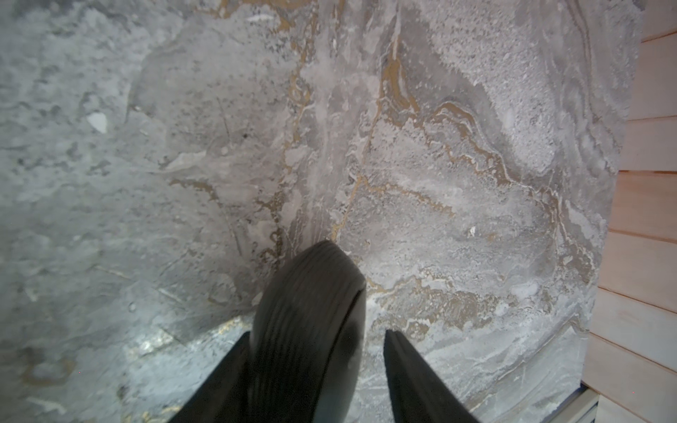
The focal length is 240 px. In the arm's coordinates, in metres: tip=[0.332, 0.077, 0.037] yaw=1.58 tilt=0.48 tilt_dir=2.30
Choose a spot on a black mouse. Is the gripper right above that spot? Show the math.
Black mouse: at (311, 311)
Where the gripper would land: (306, 306)
Gap right in the image ≈ -0.012 m, ignoring height (the point only appears right of the landing spot because of the viewpoint)
Gap up in the image ≈ 0.024 m, ignoring height (the point only appears below the landing spot because of the viewpoint)
Image right, in the arm's axes = (cos(yaw), sin(yaw)) = (cos(1.58), sin(1.58)) = (-0.009, 1.000)
Image up, in the arm's axes = (-sin(yaw), cos(yaw)) = (-1.000, -0.009)
Move = gap right × image right + gap up × image up = -0.012 × (-0.009, 1.000) + 0.024 × (-1.000, -0.009) = (-0.024, -0.012) m
Goal = tip + move = (0.332, 0.077) + (-0.024, -0.012) = (0.308, 0.065) m
Distance to move = √((-0.024)² + (-0.012)²) = 0.027 m
Lined up (within 0.02 m)? 0.027 ≥ 0.02, so no
